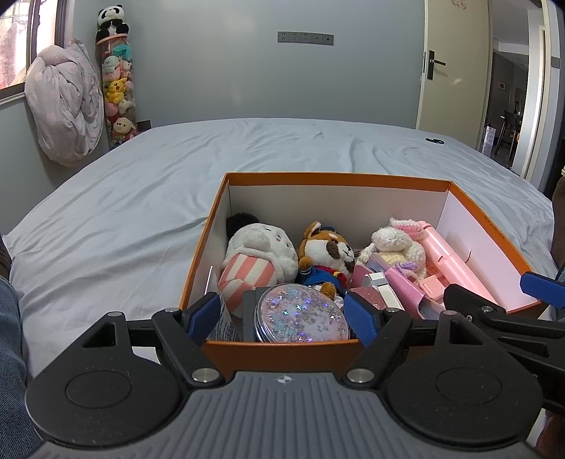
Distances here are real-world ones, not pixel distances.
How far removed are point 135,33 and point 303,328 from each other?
2.387 meters

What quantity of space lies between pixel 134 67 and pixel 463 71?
9.016 ft

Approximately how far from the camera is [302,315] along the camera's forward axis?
0.579 ft

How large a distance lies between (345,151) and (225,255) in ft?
1.952

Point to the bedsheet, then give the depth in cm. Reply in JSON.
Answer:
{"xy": [141, 197], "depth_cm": 48.3}

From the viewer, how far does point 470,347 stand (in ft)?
0.199

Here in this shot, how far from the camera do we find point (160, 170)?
1.979 feet

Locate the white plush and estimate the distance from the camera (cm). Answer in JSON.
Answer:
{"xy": [261, 247], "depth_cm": 25.4}

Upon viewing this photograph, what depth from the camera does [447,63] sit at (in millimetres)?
1503

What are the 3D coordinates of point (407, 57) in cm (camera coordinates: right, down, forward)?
(98.6, -143.0, 157.7)

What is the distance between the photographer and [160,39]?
4.747 ft

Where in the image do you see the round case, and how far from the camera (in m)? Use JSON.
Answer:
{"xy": [302, 316], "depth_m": 0.176}

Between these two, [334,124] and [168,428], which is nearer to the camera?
[168,428]

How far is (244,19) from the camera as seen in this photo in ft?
4.750

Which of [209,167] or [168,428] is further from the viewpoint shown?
[209,167]

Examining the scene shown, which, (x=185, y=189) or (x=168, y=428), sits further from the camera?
(x=185, y=189)

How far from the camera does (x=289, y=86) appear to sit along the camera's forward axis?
1.771 metres

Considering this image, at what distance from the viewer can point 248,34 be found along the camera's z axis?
152.2 cm

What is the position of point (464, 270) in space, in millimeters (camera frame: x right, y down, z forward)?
(189, 36, 228)

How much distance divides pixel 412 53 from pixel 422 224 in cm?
211.0
